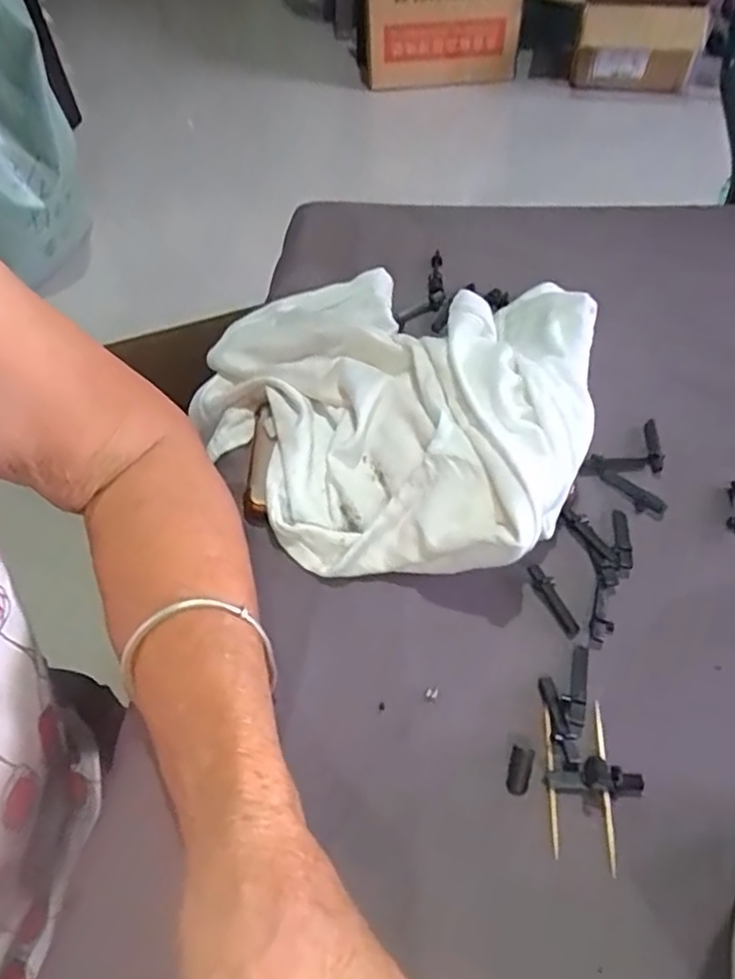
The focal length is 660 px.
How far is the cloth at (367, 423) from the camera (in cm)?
35.6
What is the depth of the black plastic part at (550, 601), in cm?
29.8
